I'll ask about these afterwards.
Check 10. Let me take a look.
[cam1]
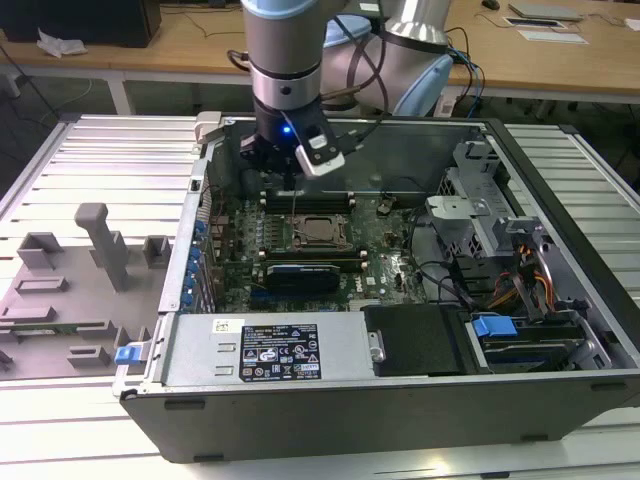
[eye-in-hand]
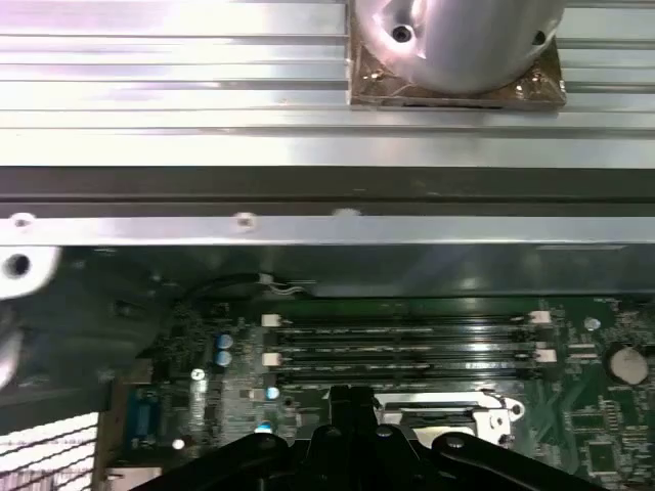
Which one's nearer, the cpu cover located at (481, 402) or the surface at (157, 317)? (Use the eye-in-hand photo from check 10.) The surface at (157, 317) is in front.
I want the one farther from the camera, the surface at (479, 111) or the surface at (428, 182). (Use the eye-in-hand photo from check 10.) I'd go with the surface at (479, 111).
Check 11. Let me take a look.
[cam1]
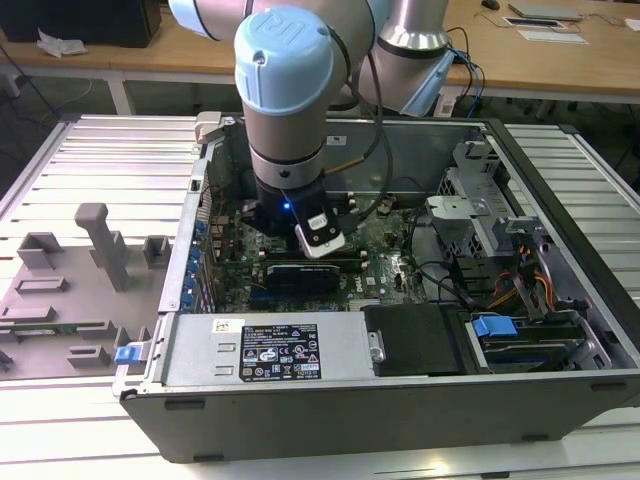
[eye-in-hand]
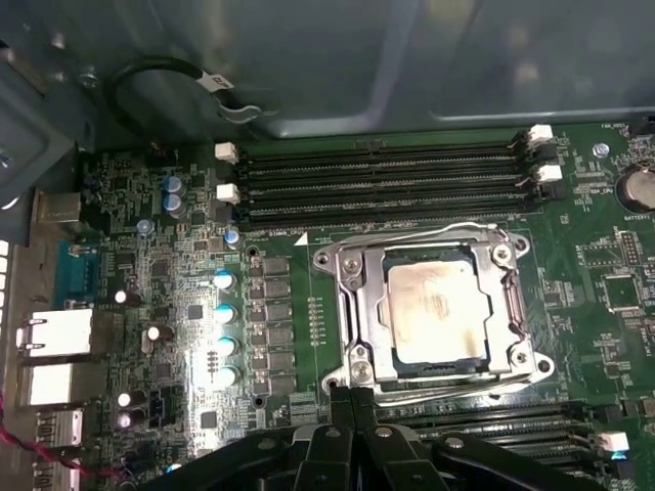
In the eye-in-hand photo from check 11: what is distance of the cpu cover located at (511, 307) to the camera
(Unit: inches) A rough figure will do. Somewhere near 7 in.
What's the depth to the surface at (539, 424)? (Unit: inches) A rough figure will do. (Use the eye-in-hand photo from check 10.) About 9 in.
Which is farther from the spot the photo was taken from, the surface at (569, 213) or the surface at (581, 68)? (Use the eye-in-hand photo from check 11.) The surface at (569, 213) is the more distant one.
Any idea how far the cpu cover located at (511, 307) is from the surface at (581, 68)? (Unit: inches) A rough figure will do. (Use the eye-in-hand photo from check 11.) Approximately 4 in.
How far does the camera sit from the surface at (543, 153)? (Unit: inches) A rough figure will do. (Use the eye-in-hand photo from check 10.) Maybe 12 in.
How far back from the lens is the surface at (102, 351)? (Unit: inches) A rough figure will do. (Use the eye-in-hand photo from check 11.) Estimated at 6 in.
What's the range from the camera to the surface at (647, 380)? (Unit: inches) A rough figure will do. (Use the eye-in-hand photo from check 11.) 7 in, roughly.
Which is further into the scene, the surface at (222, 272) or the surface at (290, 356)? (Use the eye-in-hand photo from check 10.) I think the surface at (290, 356).
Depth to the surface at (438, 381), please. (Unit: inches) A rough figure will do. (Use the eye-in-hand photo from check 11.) It's 7 in away.
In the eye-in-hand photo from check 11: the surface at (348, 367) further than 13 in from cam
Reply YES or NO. NO
